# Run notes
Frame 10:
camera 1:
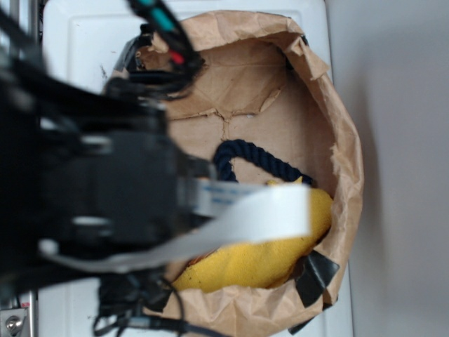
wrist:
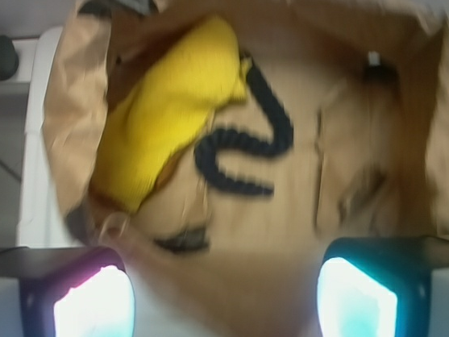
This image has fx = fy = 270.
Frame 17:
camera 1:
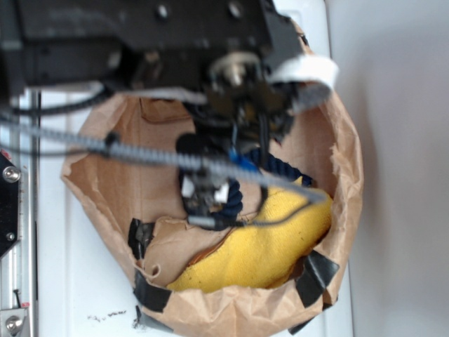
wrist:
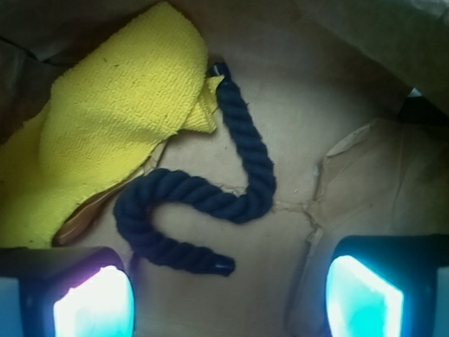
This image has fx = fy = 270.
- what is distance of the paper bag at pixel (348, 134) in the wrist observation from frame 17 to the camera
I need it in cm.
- 15.8 cm
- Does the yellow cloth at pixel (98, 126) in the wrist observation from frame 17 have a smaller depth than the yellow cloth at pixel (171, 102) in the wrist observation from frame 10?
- yes
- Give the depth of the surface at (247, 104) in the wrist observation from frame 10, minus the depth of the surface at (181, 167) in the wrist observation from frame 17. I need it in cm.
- 8.2 cm
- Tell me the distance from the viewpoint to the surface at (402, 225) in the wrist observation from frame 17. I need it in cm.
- 14.9 cm
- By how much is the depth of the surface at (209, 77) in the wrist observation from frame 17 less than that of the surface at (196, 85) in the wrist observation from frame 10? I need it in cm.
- 6.4 cm
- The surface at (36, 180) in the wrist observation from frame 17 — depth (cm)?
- 15.4 cm
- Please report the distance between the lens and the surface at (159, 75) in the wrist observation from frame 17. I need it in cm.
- 14.5 cm
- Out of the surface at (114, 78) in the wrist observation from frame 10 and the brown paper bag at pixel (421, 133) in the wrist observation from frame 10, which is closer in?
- the brown paper bag at pixel (421, 133) in the wrist observation from frame 10
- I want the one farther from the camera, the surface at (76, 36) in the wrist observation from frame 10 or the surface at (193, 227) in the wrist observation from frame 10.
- the surface at (193, 227) in the wrist observation from frame 10
